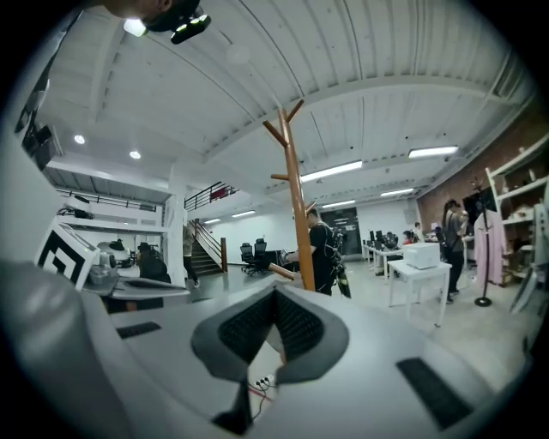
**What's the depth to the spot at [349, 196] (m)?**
Depth: 4.198 m.

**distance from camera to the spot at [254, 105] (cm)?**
I'd estimate 124.7 cm.

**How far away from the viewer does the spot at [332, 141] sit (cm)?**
Roughly 188.8 cm from the viewpoint.

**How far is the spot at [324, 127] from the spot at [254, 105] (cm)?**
Straight line: 105.2 cm.

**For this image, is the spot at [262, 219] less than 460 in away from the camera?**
yep

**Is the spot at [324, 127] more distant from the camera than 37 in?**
yep

